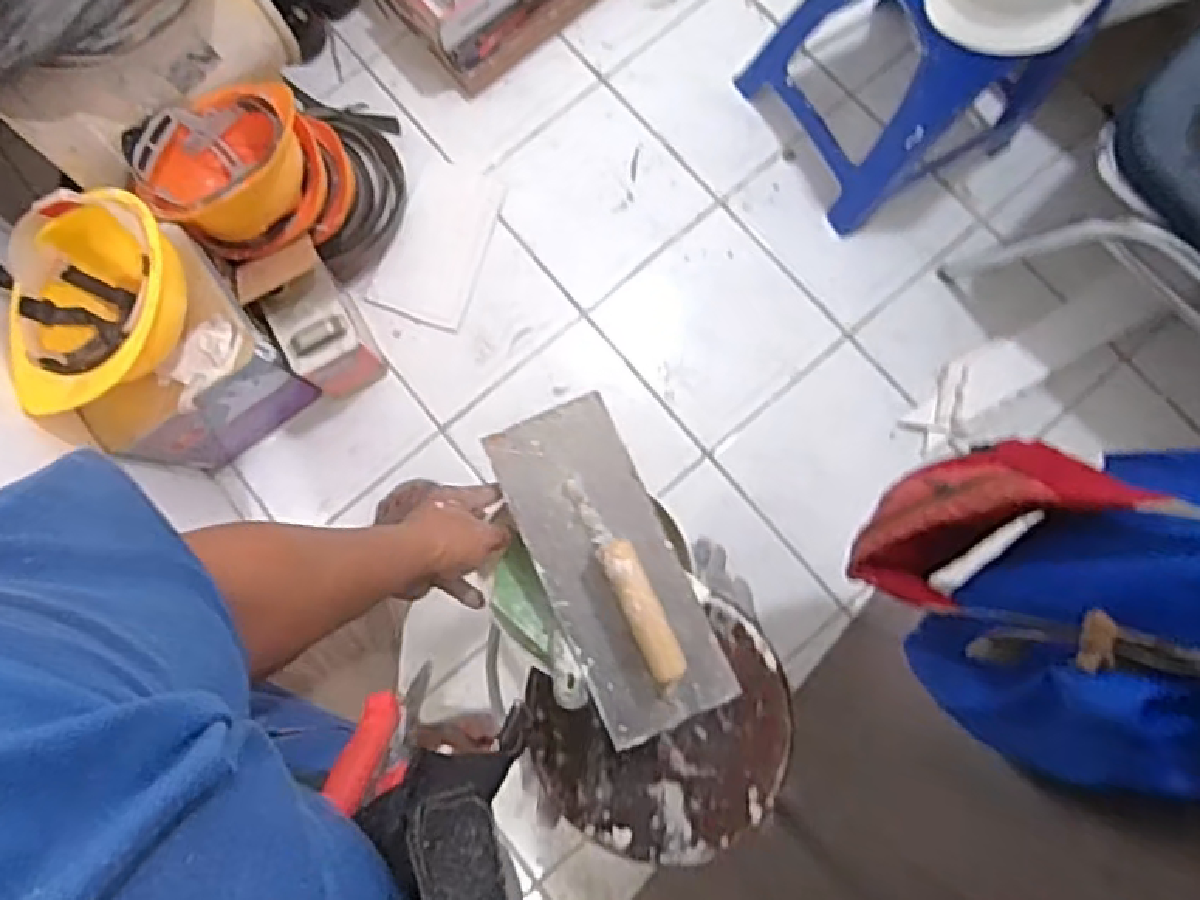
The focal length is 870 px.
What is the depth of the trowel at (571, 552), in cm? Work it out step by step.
Endpoints: (538, 414), (679, 725)
Actual size ≈ 26.7 cm
Size in the image = sqrt((679 - 538)^2 + (725 - 414)^2) = 341 px
Distance from the camera = focal length * actual size / size in the image = 870 * 26.7 / 341 = 68.1 cm
